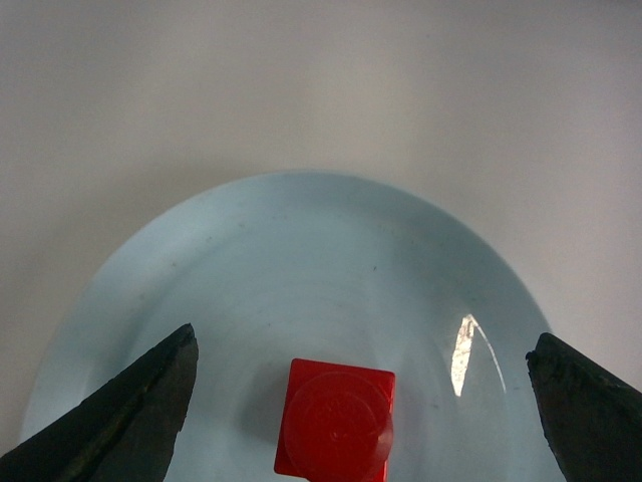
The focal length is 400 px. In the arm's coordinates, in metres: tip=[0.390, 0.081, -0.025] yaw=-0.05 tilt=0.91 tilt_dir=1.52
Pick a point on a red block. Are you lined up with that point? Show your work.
Red block: pixel (335, 437)
Spot straight below the gripper: (350, 364)
Error right in the picture ≈ -0.007 m
Error up in the picture ≈ -0.023 m
Picture right, in the arm's axes = (cos(yaw), sin(yaw)) = (cos(-0.05), sin(-0.05)) = (0.999, -0.050)
Picture up, in the arm's axes = (-sin(yaw), cos(yaw)) = (0.050, 0.999)
Move = error right · picture right + error up · picture up = -0.007 · (0.999, -0.050) + (-0.023) · (0.050, 0.999) = (-0.008, -0.023) m
Target = tip + move = (0.390, 0.081) + (-0.008, -0.023) = (0.382, 0.058) m
Distance to move = √((-0.008)² + (-0.023)²) = 0.024 m
Lined up (within 0.02 m)? 0.024 ≥ 0.02, so no
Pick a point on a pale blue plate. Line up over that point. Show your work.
Pale blue plate: pixel (326, 266)
Spot straight below the gripper: (350, 364)
Error right in the picture ≈ -0.010 m
Error up in the picture ≈ 0.040 m
Picture right, in the arm's axes = (cos(yaw), sin(yaw)) = (cos(-0.05), sin(-0.05)) = (0.999, -0.050)
Picture up, in the arm's axes = (-sin(yaw), cos(yaw)) = (0.050, 0.999)
Move = error right · picture right + error up · picture up = -0.010 · (0.999, -0.050) + 0.040 · (0.050, 0.999) = (-0.008, 0.040) m
Target = tip + move = (0.390, 0.081) + (-0.008, 0.040) = (0.382, 0.121) m
Distance to move = √((-0.008)² + 0.040²) = 0.041 m
Lined up to begin with (within 0.02 m)? 0.041 ≥ 0.02, so no
